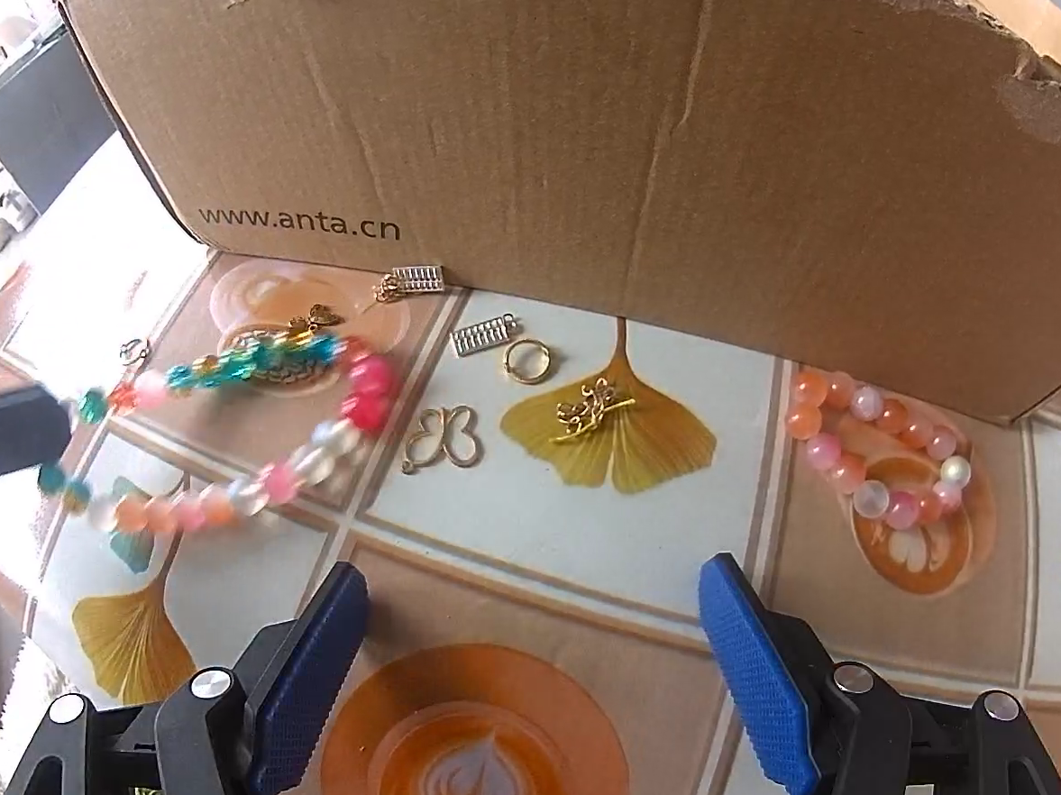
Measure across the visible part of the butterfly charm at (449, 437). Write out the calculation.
True size: about 1.8 cm
Edge pixels: (406, 442), (477, 435)
Size in the image = sqrt((477 - 406)^2 + (442 - 435)^2) = 71 px
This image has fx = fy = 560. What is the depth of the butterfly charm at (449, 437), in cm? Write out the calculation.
Depth = focal length * true size / size in the image = 560 * 1.8 / 71 = 14.2 cm
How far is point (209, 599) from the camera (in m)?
0.118
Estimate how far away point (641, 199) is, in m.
0.110
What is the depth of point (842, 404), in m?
0.136
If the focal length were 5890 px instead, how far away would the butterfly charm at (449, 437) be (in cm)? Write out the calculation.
Depth = focal length * true size / size in the image = 5890 * 1.8 / 71 = 149.3 cm
